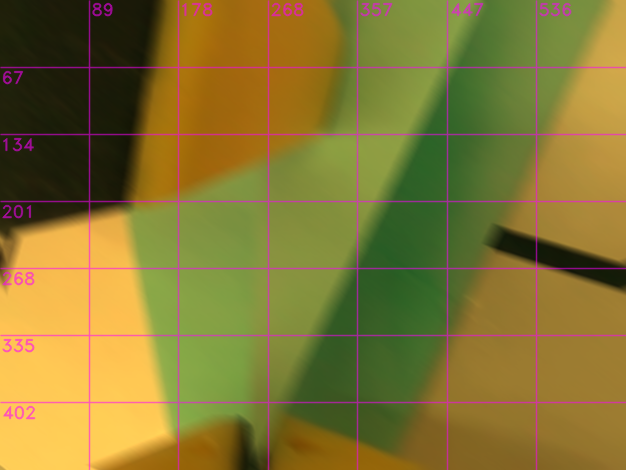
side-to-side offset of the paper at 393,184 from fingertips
0.026 meters to the right or so.
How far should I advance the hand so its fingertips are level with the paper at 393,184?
0.029 meters from the fingertips.
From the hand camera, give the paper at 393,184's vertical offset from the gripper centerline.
Around 0.037 meters up, I think.
